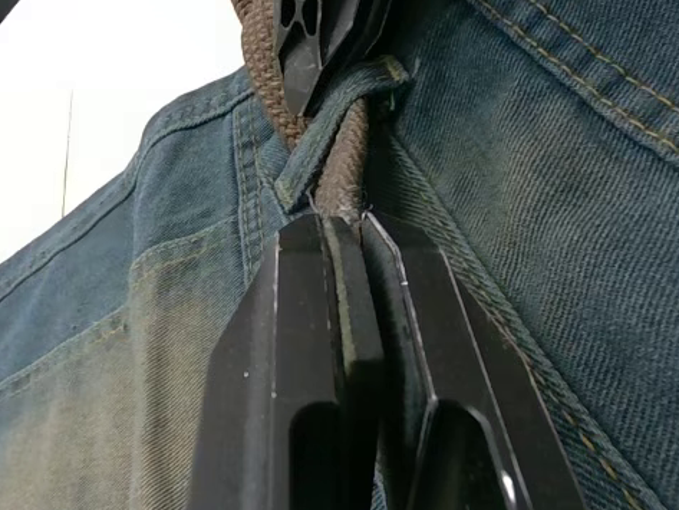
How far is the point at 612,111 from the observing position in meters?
0.111

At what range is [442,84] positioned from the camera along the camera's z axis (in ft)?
0.449

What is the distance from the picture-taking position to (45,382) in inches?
8.91

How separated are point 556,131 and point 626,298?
0.121 ft

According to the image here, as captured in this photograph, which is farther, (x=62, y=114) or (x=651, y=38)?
(x=62, y=114)

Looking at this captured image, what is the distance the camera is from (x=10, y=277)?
0.285 metres

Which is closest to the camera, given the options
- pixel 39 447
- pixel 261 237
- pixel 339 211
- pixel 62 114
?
pixel 339 211

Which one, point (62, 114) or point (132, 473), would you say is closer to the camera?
point (132, 473)

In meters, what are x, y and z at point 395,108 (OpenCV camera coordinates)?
(0.014, -0.036, 0.141)

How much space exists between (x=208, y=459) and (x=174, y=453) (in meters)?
0.116

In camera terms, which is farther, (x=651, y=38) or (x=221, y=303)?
(x=221, y=303)

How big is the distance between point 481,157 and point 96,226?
0.189 meters

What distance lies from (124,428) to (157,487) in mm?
36

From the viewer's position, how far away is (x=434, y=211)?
12.8 cm

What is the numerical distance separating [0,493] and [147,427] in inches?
4.02

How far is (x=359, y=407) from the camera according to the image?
6.4 centimetres

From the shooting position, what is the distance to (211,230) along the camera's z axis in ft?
0.597

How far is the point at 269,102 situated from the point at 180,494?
11.1 centimetres

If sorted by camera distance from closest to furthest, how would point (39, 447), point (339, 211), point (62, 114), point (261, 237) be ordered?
point (339, 211) → point (261, 237) → point (39, 447) → point (62, 114)

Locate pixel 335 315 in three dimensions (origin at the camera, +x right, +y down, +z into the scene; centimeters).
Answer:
(-0.1, 0.7, 6.8)

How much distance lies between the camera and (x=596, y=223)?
107 mm

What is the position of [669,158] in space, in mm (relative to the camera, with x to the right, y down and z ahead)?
(59, -17, 103)

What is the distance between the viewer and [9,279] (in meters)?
0.285
